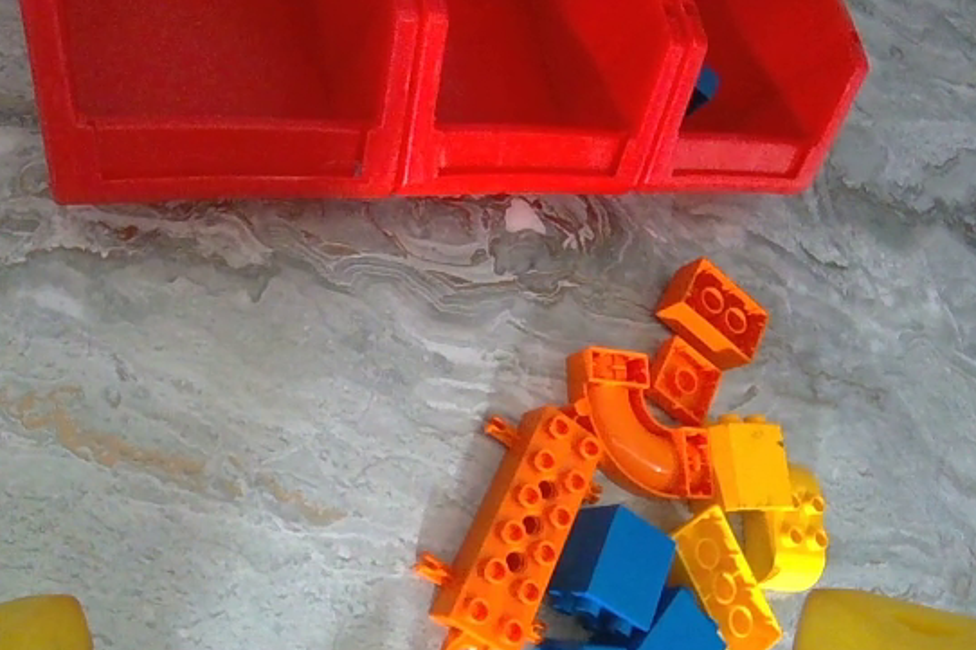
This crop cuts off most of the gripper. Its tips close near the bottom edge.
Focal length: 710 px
<question>Tell me how far the end effector's fingertips are from the curved orange lego at [654, 458]. Answer in cm.</question>
<answer>24.1</answer>
